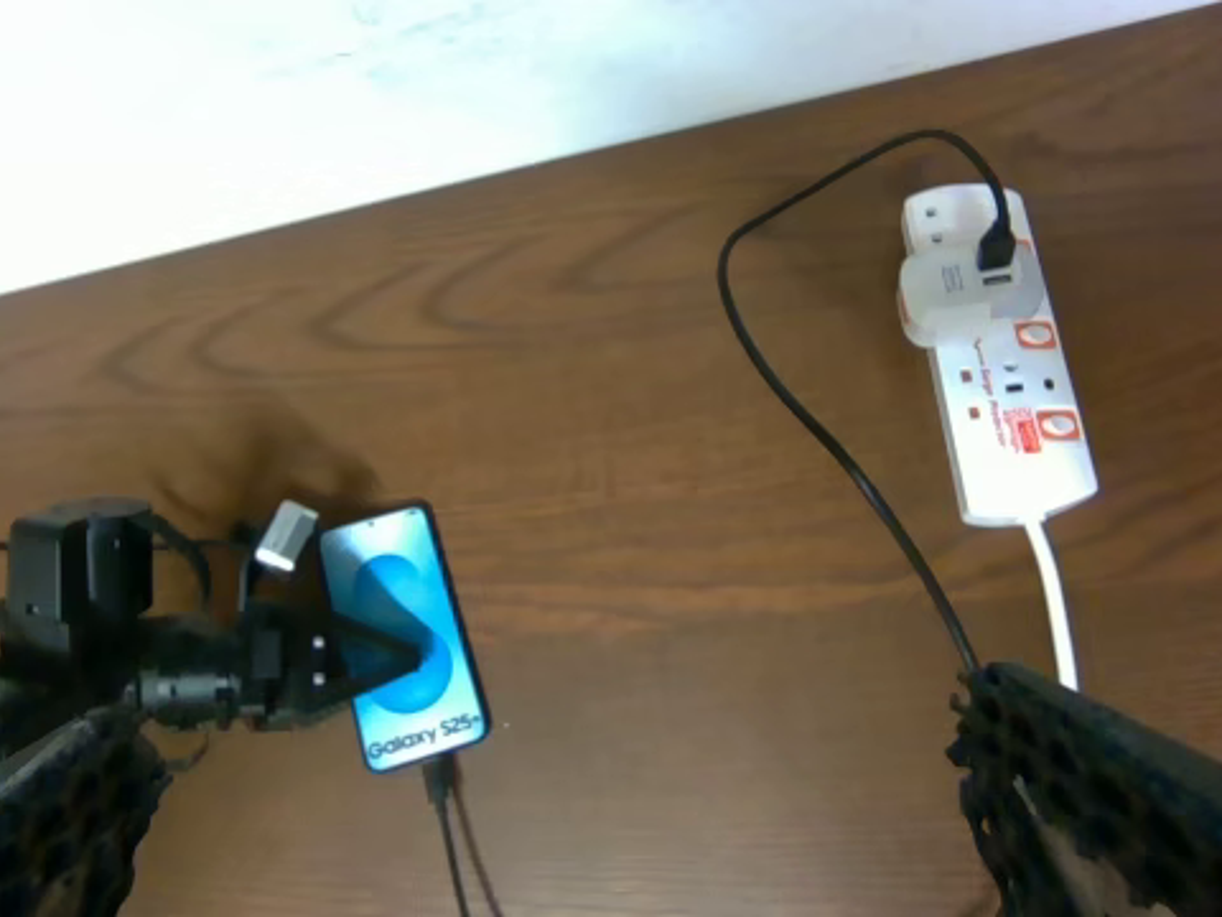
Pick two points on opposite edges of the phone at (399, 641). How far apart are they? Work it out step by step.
True size ≈ 15.9 cm
Opposite edges: (365, 519), (432, 754)
Apparent size = √((432 - 365)² + (754 - 519)²) = 244 px
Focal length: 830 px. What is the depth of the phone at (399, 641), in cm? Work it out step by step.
Depth = focal length × true size / apparent size = 830 × 15.9 / 244 = 54.1 cm
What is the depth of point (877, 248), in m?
0.527
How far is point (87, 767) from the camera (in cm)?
8.4
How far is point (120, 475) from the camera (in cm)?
65.1
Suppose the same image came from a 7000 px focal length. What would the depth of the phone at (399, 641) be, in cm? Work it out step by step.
Depth = focal length × true size / apparent size = 7000 × 15.9 / 244 = 456.1 cm
